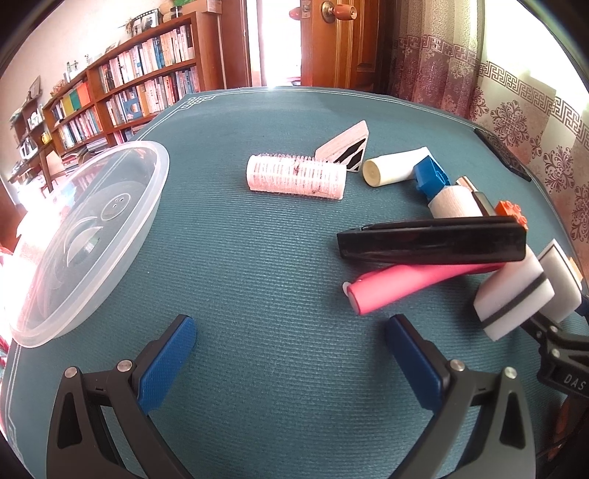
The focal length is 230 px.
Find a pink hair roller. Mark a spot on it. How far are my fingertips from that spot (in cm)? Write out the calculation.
Where the fingertips would meet: at (289, 311), depth ≈ 13.1 cm
Pink hair roller: at (296, 177), depth ≈ 15.0 cm
Ahead = object depth − fingertip depth = 15.0 − 13.1 = 1.9 cm
Right of the fingertips ≈ 0.5 cm
Down from the fingertips ≈ -8.6 cm
Distance = √(ahead² + right² + down²) = √(1.9² + 0.5² + (-8.6)²) = 8.8 cm
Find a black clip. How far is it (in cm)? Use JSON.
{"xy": [433, 241], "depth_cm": 8.5}
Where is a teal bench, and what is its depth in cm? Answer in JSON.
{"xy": [258, 258], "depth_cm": 13.5}
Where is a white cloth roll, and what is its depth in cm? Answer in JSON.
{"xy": [457, 203], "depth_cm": 12.5}
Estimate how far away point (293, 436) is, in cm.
7.8
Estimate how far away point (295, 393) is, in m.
0.090
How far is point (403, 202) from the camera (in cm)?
16.4
